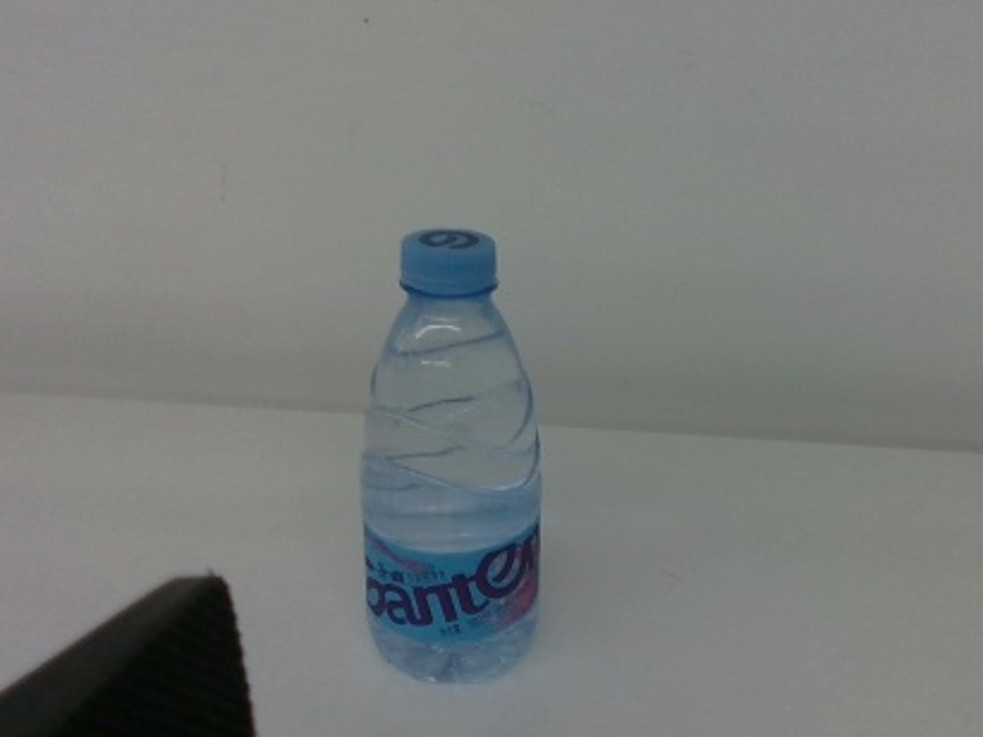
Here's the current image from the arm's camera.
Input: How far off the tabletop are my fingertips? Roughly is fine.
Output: 20 cm
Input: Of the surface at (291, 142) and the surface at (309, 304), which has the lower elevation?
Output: the surface at (309, 304)
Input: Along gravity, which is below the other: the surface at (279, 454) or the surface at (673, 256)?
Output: the surface at (279, 454)
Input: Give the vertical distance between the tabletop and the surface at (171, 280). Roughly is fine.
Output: 4 cm
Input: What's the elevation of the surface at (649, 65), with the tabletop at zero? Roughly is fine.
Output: 19 cm
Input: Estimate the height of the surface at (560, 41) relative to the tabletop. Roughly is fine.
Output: 20 cm
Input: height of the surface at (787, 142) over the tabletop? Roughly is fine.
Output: 15 cm
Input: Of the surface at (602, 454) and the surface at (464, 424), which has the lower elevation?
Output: the surface at (602, 454)
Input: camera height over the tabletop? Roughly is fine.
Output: 28 cm
